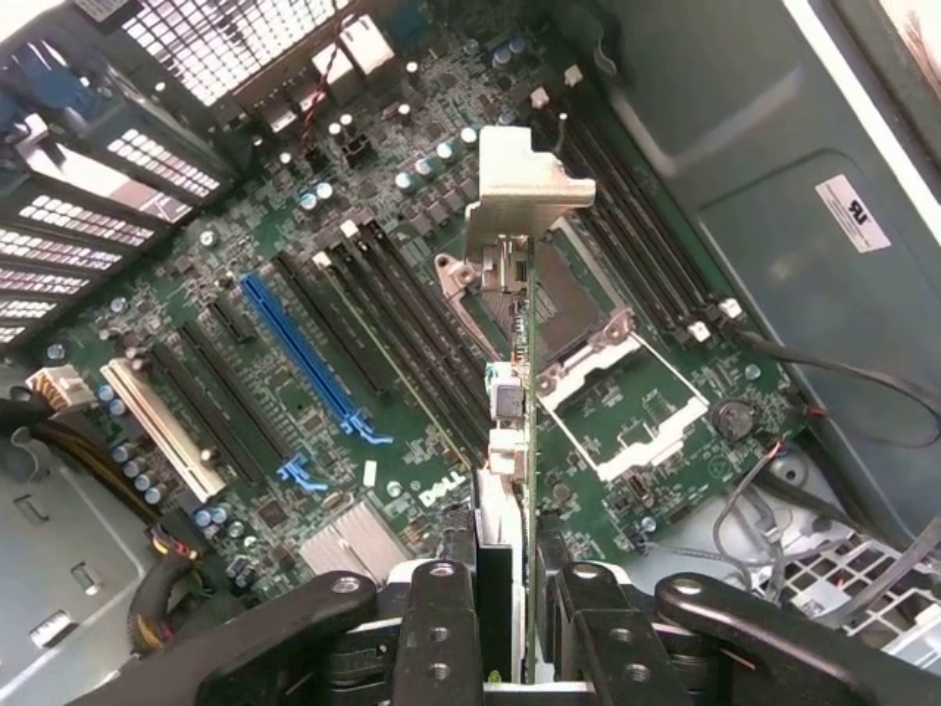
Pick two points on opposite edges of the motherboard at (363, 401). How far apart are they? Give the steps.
True span: about 30.6 cm
Edges: (192, 518), (667, 194)
Apparent span = sqrt((667 - 192)^2 + (518 - 194)^2) = 575 px
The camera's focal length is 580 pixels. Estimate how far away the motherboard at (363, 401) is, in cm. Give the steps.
Distance = focal length * true span / apparent span = 580 * 30.6 / 575 = 30.9 cm
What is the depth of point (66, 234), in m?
0.239
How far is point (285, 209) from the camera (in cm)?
30.2
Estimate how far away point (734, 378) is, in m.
0.315
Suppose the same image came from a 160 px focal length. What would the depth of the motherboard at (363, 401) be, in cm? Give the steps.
Distance = focal length * true span / apparent span = 160 * 30.6 / 575 = 8.5 cm
